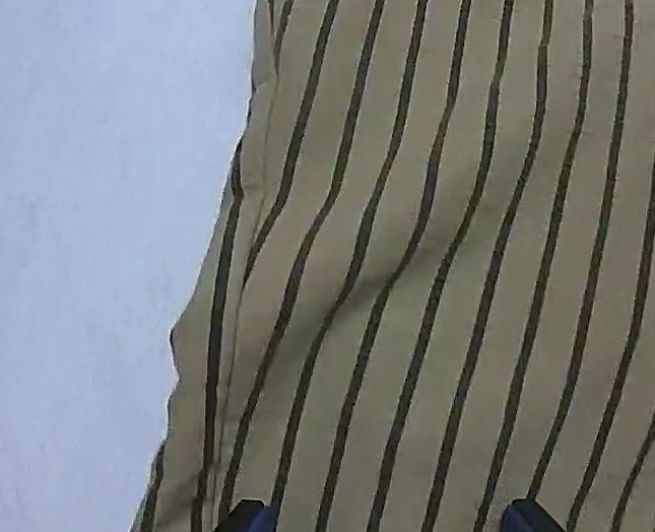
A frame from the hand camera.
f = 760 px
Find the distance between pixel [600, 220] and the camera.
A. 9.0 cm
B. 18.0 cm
B.
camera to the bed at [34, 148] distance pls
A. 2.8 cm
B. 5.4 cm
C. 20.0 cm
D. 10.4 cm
C.
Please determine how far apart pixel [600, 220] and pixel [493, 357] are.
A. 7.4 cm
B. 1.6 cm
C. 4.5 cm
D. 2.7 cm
C.
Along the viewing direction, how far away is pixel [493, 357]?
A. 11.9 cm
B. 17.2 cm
B.
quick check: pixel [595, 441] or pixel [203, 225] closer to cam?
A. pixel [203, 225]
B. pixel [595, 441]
B.
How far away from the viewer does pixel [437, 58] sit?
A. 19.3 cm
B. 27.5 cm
A.
